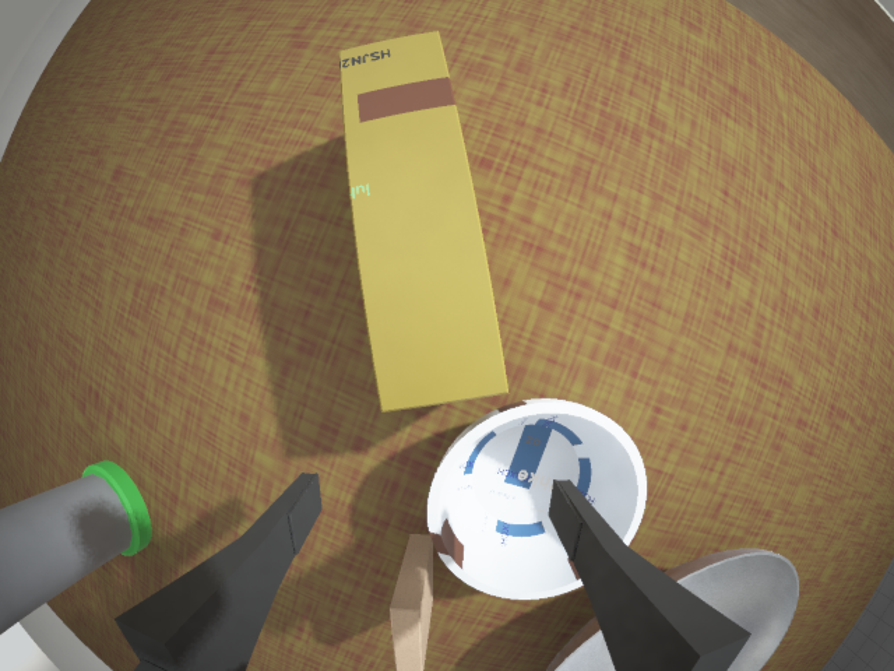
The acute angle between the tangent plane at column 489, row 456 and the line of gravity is 89 degrees.
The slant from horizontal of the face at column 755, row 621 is 44 degrees.
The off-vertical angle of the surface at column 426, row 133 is 90 degrees.
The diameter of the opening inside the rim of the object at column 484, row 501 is 100 millimetres.
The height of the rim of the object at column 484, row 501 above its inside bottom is 49 millimetres.
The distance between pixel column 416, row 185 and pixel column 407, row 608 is 187 millimetres.
